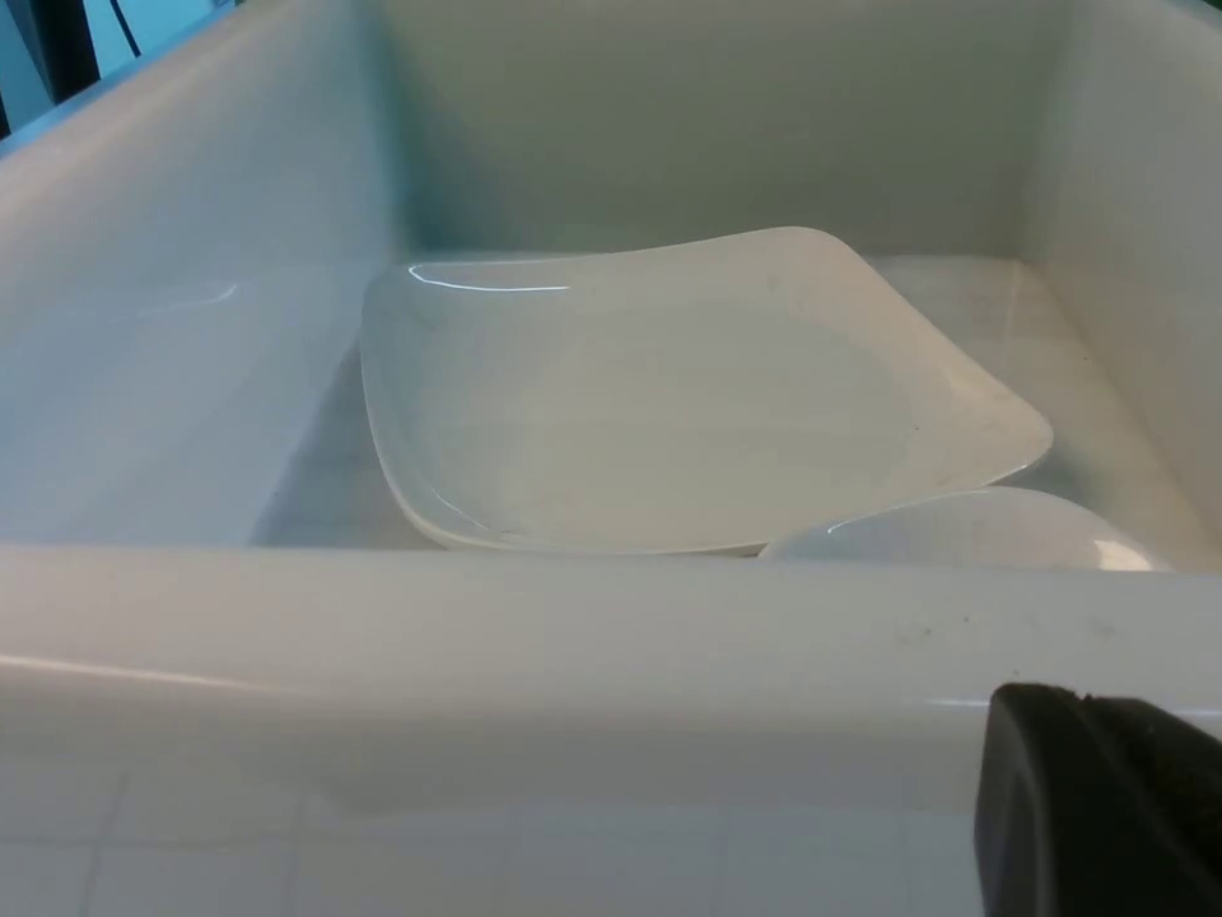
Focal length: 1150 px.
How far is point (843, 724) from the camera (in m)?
0.135
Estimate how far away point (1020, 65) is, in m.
0.546
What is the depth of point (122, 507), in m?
0.300
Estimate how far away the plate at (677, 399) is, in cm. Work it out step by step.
Physical span ≈ 24.8 cm
Edge pixels: (372, 430), (983, 369)
Apparent span = √((983 - 372)² + (430 - 369)²) = 614 px
Depth = focal length · physical span / apparent span = 1150 · 24.8 / 614 = 46.4 cm
